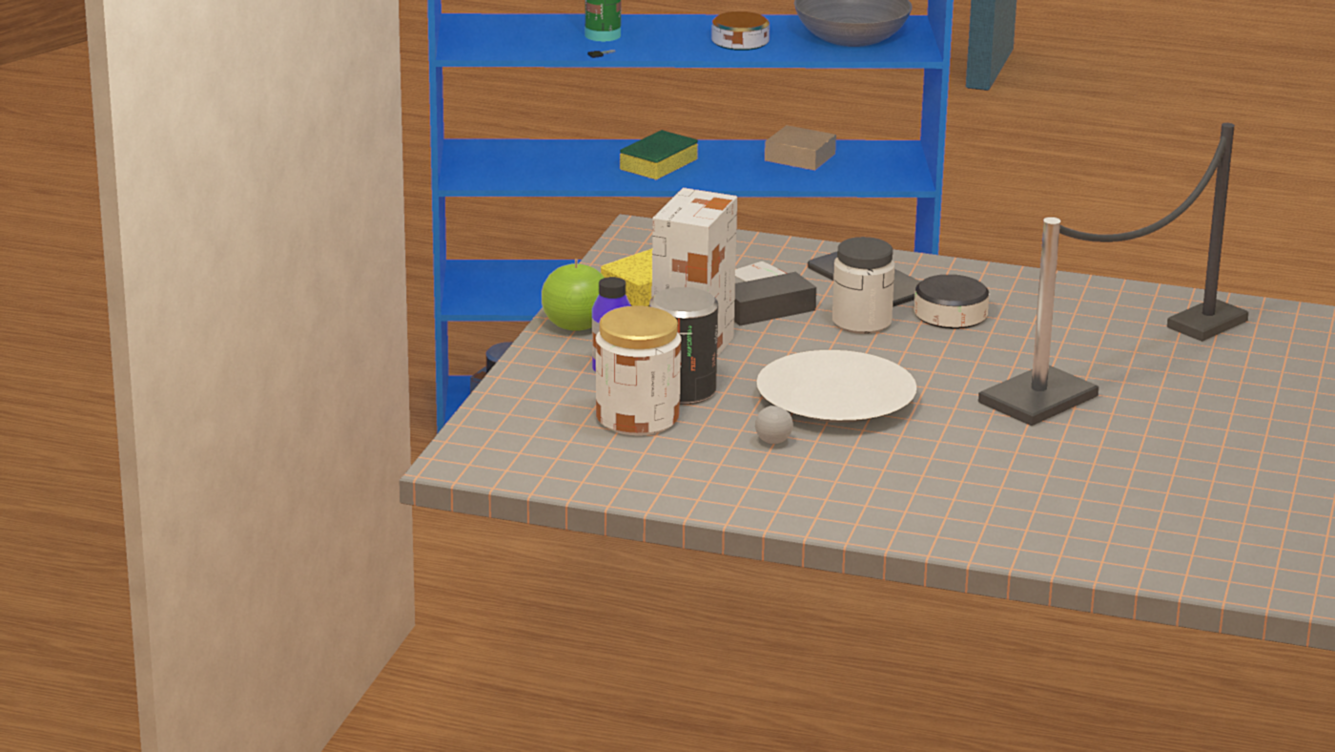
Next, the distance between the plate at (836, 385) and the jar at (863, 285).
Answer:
0.15 meters
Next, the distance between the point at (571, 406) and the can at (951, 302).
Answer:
0.48 meters
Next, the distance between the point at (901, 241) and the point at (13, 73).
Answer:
1.94 meters
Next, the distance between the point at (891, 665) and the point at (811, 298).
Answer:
0.74 meters
